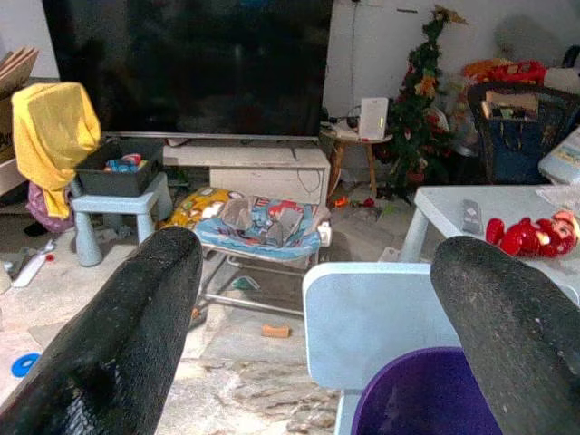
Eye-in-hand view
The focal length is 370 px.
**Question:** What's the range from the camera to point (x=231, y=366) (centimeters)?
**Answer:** 104.8

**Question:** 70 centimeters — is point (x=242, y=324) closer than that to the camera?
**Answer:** no

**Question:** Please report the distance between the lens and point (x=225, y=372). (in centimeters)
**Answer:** 103.0

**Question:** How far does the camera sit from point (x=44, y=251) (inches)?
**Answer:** 55.7

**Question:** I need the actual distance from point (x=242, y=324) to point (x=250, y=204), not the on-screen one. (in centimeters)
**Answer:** 48.6

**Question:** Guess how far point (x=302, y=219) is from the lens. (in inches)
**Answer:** 55.2

